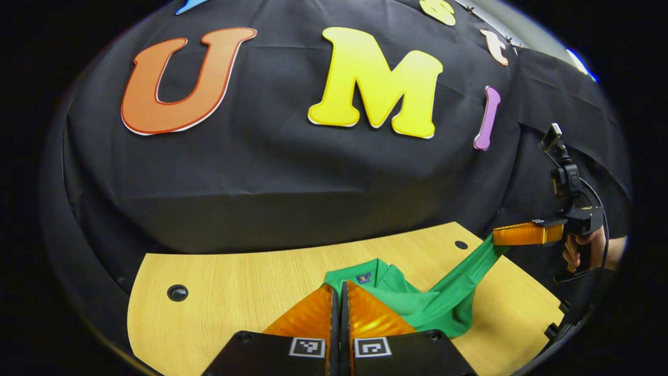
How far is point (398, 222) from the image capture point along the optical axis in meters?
0.579

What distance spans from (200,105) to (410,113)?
47.5 centimetres

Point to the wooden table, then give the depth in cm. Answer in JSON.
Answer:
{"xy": [225, 286], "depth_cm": 33.4}

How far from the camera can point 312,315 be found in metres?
0.088

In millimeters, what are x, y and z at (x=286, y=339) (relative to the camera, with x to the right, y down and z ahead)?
(-21, 70, 58)

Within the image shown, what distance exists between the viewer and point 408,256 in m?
0.501

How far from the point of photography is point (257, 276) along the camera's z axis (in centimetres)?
38.5

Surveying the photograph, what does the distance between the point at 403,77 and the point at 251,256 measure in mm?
631

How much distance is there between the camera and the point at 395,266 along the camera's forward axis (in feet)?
1.513

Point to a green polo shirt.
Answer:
(430, 303)

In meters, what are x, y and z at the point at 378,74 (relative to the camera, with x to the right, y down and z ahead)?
(0.099, -0.303, 0.385)

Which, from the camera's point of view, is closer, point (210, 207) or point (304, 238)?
point (210, 207)

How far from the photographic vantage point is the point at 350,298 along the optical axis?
10.8cm

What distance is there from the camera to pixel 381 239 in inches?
22.29

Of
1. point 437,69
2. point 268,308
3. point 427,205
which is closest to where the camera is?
point 268,308

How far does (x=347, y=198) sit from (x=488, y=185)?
26.57 inches

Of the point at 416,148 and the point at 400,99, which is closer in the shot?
the point at 400,99

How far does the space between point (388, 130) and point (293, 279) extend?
0.447 metres

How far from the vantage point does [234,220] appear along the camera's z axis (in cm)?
40.3
